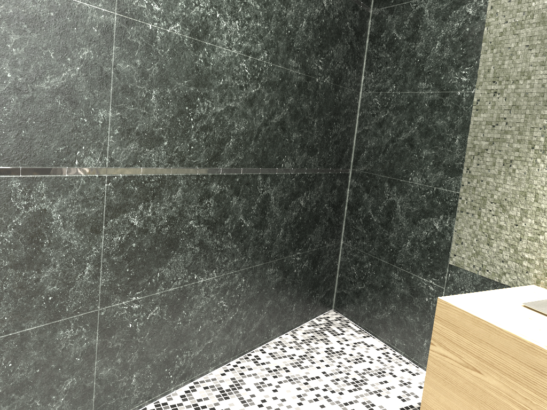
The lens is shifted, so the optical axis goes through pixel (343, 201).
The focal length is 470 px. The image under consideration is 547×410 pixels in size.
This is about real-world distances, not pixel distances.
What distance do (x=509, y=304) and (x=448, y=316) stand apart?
0.27 m

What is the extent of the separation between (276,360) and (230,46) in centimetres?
170

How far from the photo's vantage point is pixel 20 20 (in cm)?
139

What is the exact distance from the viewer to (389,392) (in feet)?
8.09

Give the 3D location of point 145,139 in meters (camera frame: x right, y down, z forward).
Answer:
(-0.78, -0.24, 1.84)

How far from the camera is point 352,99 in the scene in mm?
3252

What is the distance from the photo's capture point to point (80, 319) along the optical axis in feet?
5.69

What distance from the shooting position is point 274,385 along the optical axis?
2392mm

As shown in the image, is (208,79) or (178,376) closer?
(208,79)

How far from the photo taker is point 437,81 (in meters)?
2.72

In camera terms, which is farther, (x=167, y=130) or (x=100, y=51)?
(x=167, y=130)

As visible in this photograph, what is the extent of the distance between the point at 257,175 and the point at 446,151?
1.07m

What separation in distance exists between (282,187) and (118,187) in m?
1.05

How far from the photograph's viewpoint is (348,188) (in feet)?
11.2

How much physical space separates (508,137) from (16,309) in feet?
7.08

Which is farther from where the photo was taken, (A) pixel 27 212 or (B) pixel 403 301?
(B) pixel 403 301

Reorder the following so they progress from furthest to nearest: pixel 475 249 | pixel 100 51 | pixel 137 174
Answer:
1. pixel 475 249
2. pixel 137 174
3. pixel 100 51

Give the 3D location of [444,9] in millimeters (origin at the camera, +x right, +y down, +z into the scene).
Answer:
(586, -1110, 2695)

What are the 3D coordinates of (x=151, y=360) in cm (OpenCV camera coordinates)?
(-85, 71, 207)

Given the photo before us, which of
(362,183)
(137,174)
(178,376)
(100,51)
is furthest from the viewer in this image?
(362,183)

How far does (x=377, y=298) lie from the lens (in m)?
3.13

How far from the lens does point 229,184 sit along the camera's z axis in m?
2.31

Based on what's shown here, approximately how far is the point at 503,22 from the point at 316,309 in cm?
218
